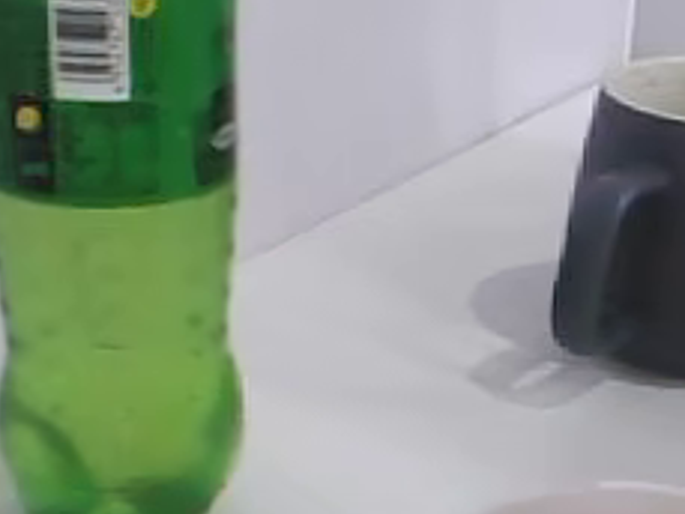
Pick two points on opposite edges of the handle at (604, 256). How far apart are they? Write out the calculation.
Physical size ≈ 5.7 cm
Endpoints: (580, 354), (627, 169)
Size in pixels = sqrt((627 - 580)^2 + (354 - 169)^2) = 191 px
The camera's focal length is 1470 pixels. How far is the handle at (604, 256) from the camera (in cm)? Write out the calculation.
Distance from the camera = focal length * physical size / size in pixels = 1470 * 5.7 / 191 = 43.9 cm
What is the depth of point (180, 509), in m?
0.37
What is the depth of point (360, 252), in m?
0.56
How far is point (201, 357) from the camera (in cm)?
35.9
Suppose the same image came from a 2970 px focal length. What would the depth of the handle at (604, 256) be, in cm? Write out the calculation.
Distance from the camera = focal length * physical size / size in pixels = 2970 * 5.7 / 191 = 88.6 cm
